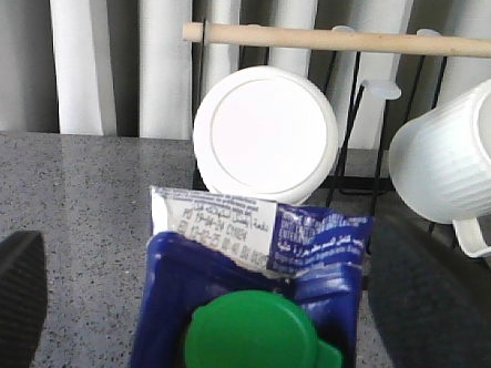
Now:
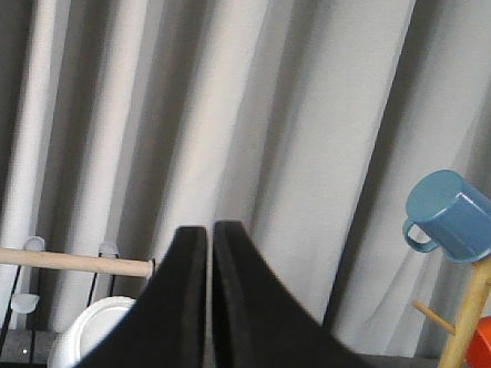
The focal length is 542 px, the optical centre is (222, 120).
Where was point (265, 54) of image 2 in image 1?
out of view
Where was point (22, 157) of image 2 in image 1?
out of view
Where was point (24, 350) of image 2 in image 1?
hidden
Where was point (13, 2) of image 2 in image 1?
out of view
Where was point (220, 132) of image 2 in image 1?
out of view
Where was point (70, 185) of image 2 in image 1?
out of view
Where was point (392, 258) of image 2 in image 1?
out of view
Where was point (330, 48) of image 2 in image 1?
out of view
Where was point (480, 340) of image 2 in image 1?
out of view
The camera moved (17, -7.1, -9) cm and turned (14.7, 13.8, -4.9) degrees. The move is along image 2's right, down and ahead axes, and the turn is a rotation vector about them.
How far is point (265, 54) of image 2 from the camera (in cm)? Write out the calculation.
Match in image 1: out of view, so can't triangulate
Depth ≈ 60.2 cm
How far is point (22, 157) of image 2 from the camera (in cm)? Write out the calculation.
Match in image 1: out of view, so can't triangulate
Depth ≈ 55.9 cm
